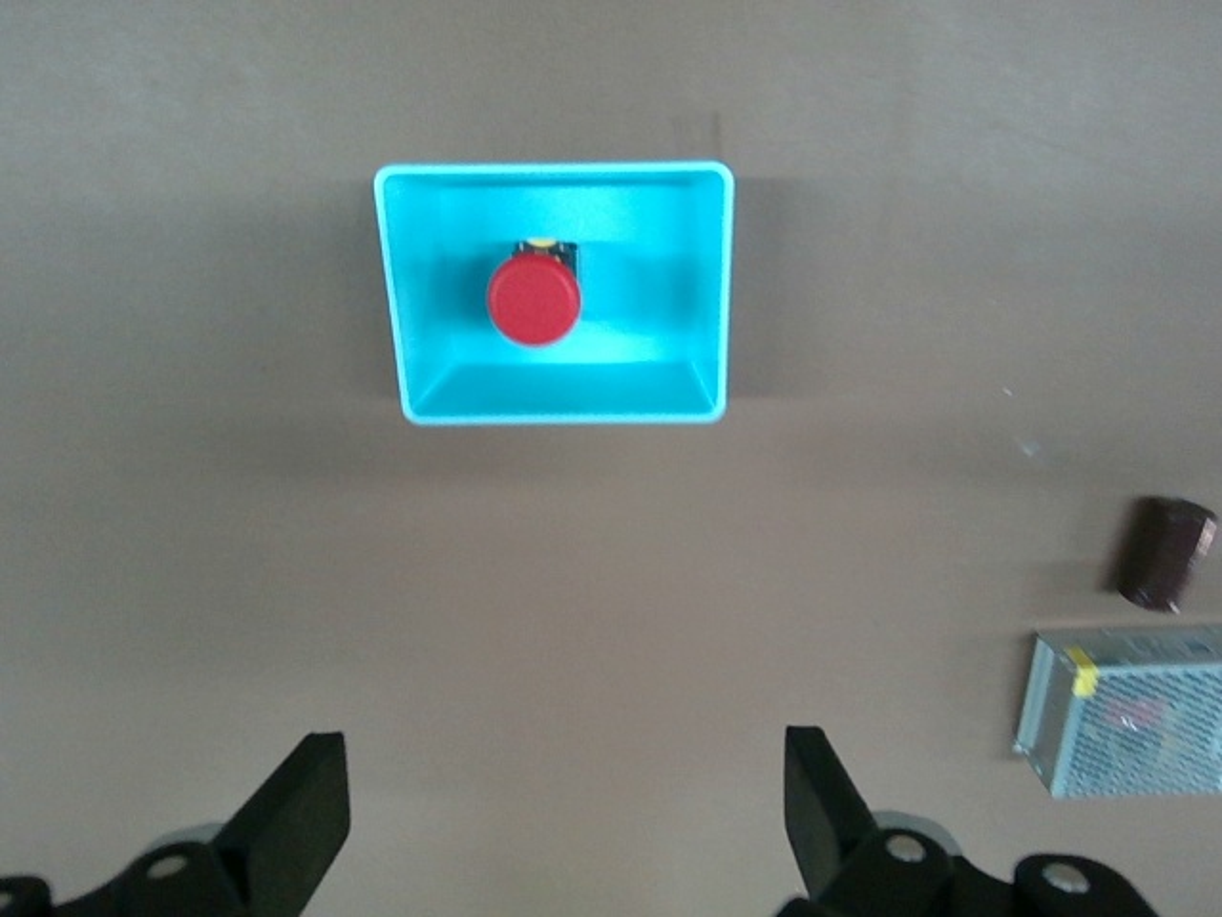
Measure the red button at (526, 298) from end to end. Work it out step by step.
Actual size ≈ 3.7 cm
Endpoints: (489, 298), (579, 298)
Size in the image = 579 - 489 = 90 px
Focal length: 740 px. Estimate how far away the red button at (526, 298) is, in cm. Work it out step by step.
Distance from the camera = focal length * actual size / size in the image = 740 * 3.7 / 90 = 30.4 cm
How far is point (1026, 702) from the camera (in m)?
0.476
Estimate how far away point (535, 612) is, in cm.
45.2
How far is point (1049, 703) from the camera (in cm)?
45.2
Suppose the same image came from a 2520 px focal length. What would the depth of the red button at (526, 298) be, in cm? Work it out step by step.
Distance from the camera = focal length * actual size / size in the image = 2520 * 3.7 / 90 = 103.6 cm
